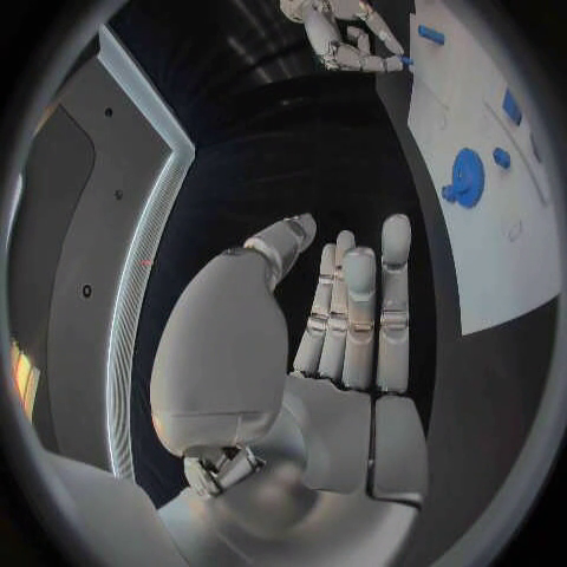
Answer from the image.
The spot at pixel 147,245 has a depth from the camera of 39 inches.
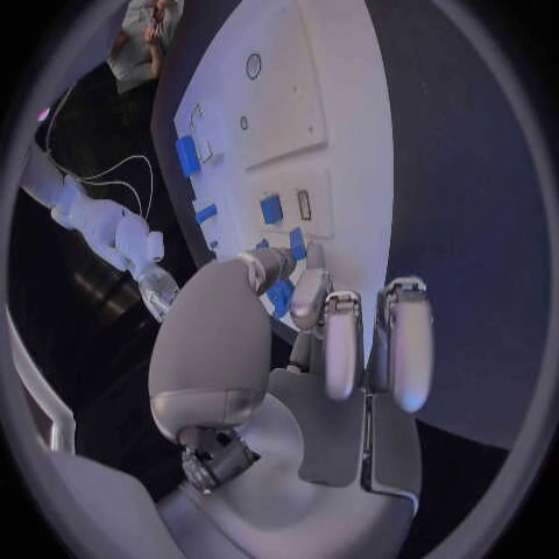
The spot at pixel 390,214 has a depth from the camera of 4 inches.
